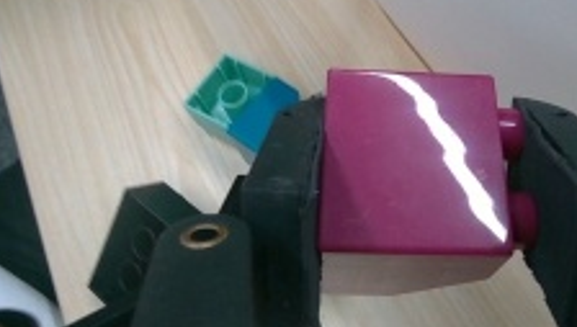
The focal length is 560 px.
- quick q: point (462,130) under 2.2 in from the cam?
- no
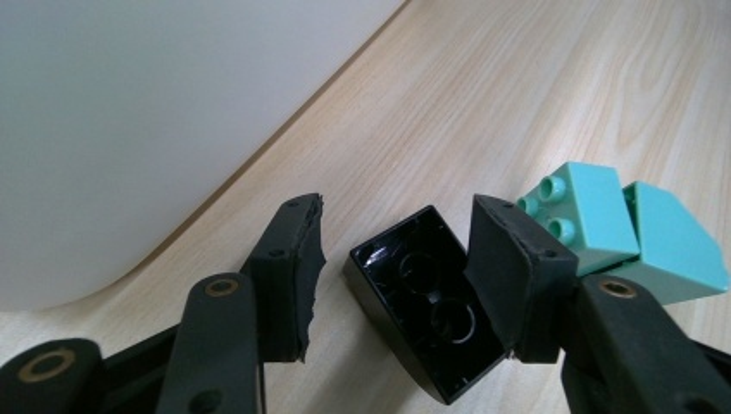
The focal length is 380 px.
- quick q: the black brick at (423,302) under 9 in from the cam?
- yes
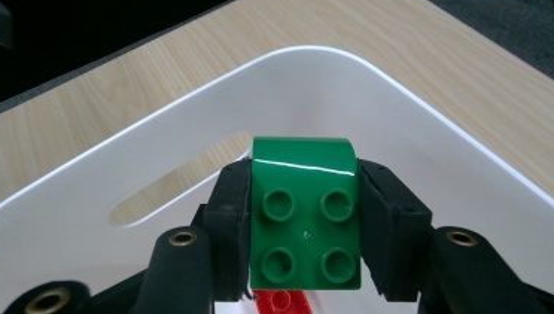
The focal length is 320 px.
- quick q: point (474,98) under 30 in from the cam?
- yes
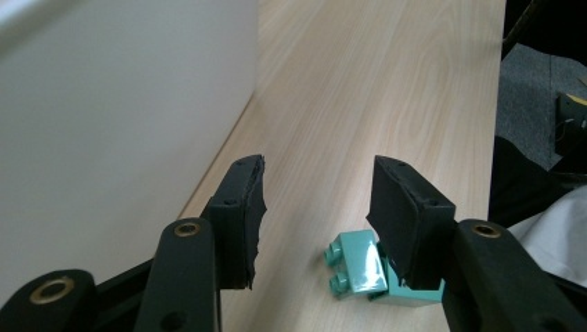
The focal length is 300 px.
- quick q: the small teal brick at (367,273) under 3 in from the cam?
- no
